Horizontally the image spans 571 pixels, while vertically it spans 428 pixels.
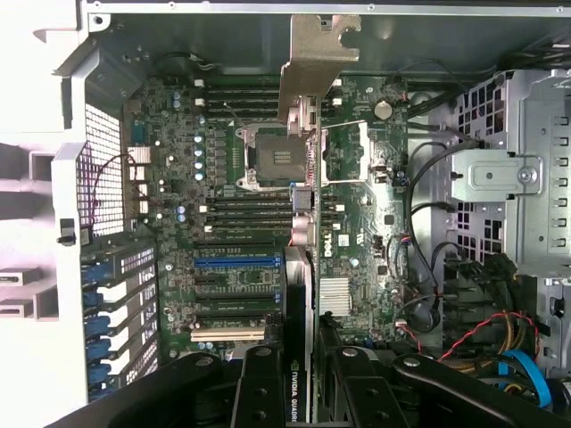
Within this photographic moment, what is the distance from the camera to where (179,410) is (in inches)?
3.48

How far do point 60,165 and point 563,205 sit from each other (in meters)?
0.428

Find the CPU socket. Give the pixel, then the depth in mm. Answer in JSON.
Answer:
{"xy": [272, 160], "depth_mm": 392}

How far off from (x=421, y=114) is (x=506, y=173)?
0.129m

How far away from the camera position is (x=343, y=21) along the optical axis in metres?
0.116

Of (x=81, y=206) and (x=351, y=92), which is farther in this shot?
(x=351, y=92)

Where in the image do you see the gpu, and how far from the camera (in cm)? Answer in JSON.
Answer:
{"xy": [298, 313], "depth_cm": 13.6}

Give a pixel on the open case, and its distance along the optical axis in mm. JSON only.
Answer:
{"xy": [206, 41], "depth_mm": 296}

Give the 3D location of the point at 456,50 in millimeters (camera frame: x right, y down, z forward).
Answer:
(160, -156, 324)

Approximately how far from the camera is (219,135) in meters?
0.387

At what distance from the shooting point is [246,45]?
1.017 ft

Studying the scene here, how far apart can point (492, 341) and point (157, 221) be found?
0.366m

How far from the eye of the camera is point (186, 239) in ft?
1.294

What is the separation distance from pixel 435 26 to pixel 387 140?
0.142 m

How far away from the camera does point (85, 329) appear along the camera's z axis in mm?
248

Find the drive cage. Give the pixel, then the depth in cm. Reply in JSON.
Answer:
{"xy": [513, 178], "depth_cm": 32.2}

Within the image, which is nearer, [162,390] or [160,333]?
[162,390]

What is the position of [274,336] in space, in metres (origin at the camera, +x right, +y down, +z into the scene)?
(-0.004, 0.043, 0.128)

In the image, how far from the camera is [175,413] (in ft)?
0.286

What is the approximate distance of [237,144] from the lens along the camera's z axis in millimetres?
390

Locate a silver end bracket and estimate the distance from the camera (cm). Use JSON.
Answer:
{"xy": [316, 53], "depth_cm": 11.5}

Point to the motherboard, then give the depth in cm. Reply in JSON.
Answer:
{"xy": [375, 232], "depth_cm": 40.2}

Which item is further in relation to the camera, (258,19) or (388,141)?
(388,141)
